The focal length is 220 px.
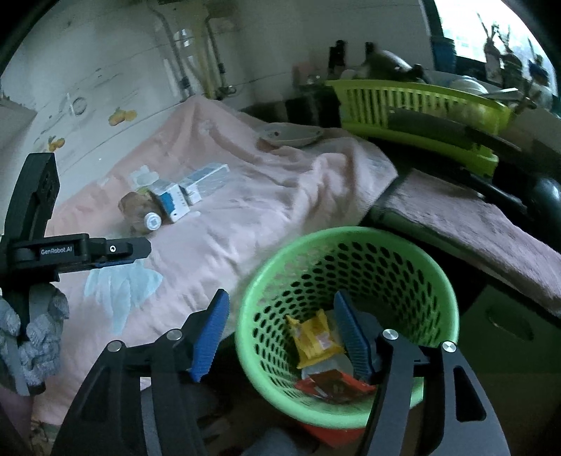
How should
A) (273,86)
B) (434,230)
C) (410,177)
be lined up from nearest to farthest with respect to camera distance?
1. (434,230)
2. (410,177)
3. (273,86)

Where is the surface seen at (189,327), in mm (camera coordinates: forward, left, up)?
(78, 37, -37)

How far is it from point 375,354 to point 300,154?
18.11 inches

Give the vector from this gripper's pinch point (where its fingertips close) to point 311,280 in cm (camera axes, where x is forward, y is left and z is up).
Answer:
(23.3, -5.3, -3.5)

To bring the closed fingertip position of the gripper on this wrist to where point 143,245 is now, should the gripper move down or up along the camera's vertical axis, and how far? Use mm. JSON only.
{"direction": "up", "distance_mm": 30}

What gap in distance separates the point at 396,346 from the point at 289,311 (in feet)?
1.002

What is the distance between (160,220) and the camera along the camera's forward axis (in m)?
0.350

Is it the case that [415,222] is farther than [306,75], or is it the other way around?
[306,75]

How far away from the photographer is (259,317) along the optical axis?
0.905 feet

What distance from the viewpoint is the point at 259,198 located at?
0.366 metres

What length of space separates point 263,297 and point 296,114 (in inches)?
25.50

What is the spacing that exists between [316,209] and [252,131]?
388mm

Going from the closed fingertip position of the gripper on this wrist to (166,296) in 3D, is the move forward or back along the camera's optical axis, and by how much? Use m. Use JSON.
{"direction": "forward", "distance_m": 0.117}

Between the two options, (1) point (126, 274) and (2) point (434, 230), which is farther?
(1) point (126, 274)

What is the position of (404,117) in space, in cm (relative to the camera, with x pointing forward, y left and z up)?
(34.2, -25.8, 25.1)

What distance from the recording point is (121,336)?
8.15 inches

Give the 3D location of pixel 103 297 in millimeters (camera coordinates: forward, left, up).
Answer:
(264, 297, -100)

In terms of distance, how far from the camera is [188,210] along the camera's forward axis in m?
0.394

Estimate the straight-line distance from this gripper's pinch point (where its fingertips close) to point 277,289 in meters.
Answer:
0.190

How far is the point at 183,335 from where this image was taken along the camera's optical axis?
72 millimetres

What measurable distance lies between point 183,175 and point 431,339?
661 mm

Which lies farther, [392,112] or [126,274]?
[392,112]

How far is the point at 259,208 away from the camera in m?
0.342

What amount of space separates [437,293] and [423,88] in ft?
1.201

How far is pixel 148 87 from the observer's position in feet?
1.537

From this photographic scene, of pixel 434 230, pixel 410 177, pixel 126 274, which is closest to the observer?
pixel 434 230

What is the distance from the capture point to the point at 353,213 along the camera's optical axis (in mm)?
320
